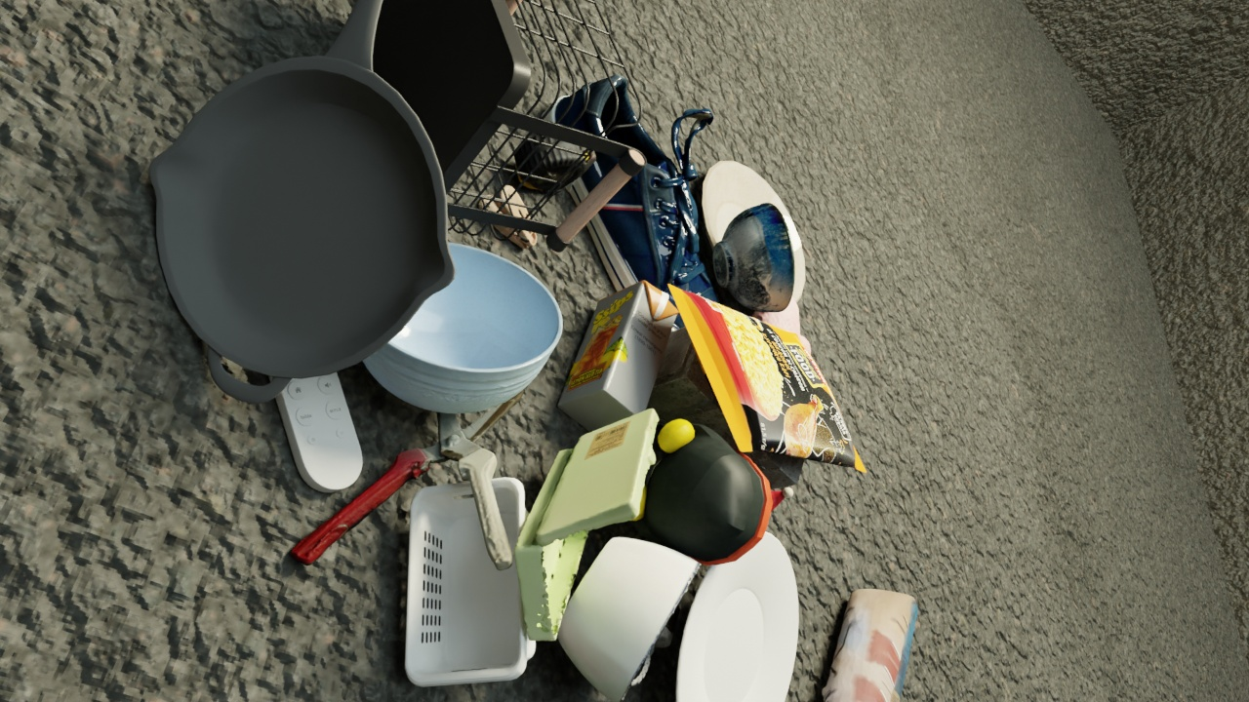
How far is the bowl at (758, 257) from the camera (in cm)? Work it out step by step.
Edge pixels: (762, 203), (761, 311)
Real span: about 11.1 cm
Span in the image = sqrt((762 - 761)^2 + (311 - 203)^2) = 108 px
Focal length: about 900 px
Distance = focal length * real span / span in the image = 900 * 11.1 / 108 = 92.5 cm
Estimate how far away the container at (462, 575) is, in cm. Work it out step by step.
Edge pixels: (459, 483), (471, 683)
Real span: about 13.5 cm
Span in the image = sqrt((471 - 459)^2 + (683 - 483)^2) = 200 px
Distance = focal length * real span / span in the image = 900 * 13.5 / 200 = 60.8 cm
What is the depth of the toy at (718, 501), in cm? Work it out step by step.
Edge pixels: (654, 440), (777, 502)
Real span: about 10.8 cm
Span in the image = sqrt((777 - 654)^2 + (502 - 440)^2) = 138 px
Distance = focal length * real span / span in the image = 900 * 10.8 / 138 = 70.4 cm
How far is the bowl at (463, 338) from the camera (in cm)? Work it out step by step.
Edge pixels: (523, 269), (420, 408)
Real span: about 12.4 cm
Span in the image = sqrt((523 - 420)^2 + (408 - 269)^2) = 173 px
Distance = focal length * real span / span in the image = 900 * 12.4 / 173 = 64.5 cm
